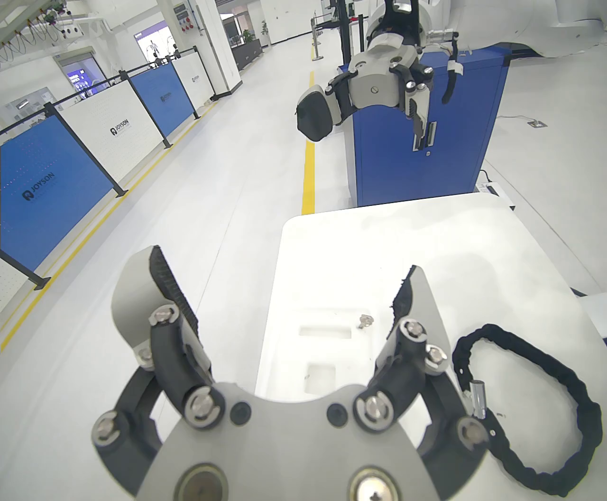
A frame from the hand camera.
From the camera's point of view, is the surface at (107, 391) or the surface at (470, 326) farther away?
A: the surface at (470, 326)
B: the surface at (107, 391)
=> B: the surface at (107, 391)
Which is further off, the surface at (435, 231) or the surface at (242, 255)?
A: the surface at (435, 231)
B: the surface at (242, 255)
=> B: the surface at (242, 255)
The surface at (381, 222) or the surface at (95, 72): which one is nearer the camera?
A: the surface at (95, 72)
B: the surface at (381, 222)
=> B: the surface at (381, 222)
